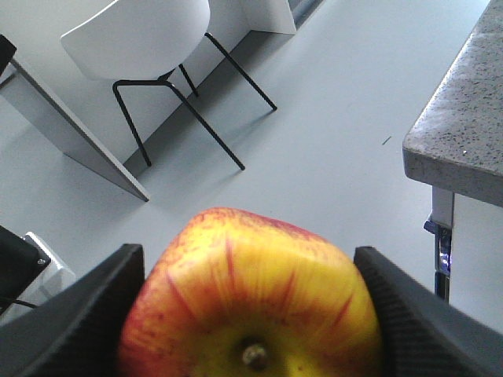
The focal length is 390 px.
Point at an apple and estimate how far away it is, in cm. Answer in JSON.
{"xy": [248, 294], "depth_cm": 8.7}
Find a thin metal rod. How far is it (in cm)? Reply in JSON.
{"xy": [217, 45], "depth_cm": 158.9}
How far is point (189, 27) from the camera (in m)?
1.32
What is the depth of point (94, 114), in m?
1.69
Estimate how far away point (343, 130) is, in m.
1.54
